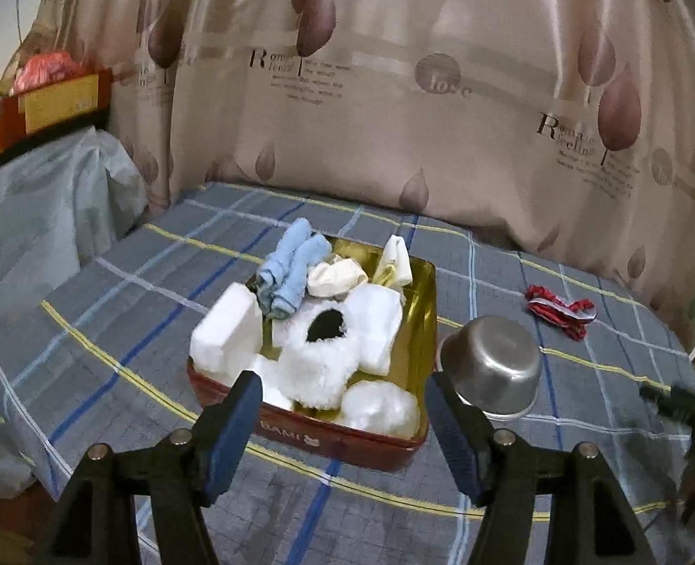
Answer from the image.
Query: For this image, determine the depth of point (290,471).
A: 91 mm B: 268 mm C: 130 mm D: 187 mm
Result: D
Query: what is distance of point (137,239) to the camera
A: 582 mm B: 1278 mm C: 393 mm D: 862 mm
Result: C
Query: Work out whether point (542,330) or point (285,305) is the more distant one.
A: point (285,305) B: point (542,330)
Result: B
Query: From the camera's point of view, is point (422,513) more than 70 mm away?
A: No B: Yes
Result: B
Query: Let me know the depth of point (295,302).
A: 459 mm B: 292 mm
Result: B
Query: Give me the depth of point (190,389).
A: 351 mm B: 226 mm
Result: B
